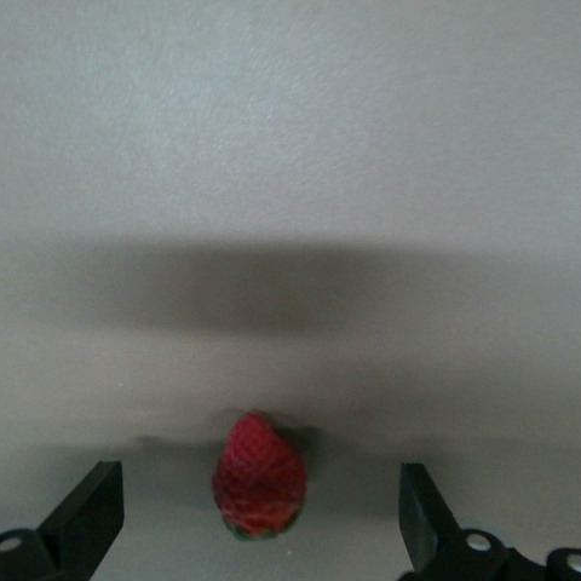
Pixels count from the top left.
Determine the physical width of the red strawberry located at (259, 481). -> 32 millimetres.
